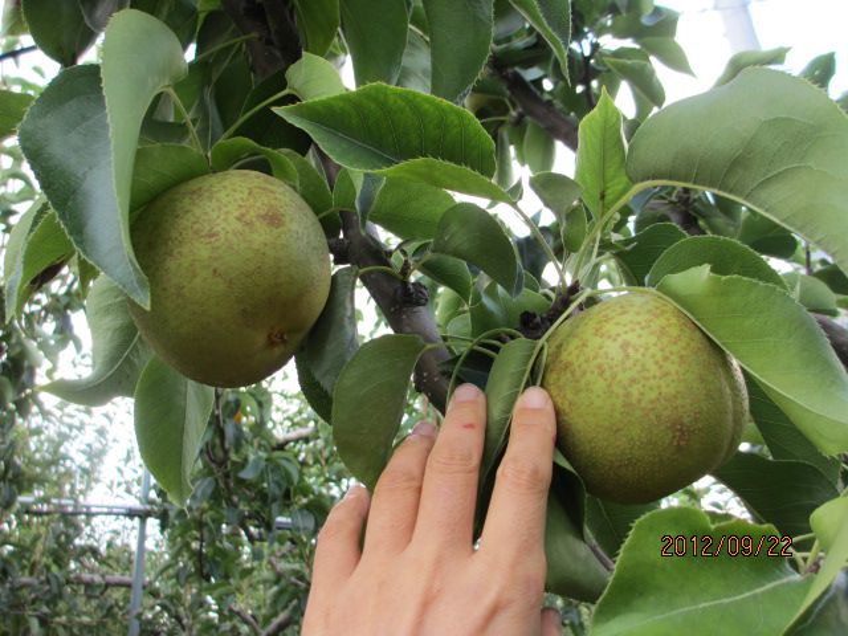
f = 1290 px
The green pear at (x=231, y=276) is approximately 9.0 centimetres in width.
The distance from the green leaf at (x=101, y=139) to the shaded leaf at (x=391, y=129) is 11.6 centimetres.
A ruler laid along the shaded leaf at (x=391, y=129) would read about 9.0 centimetres.
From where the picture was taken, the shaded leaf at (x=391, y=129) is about 53.0 centimetres away.
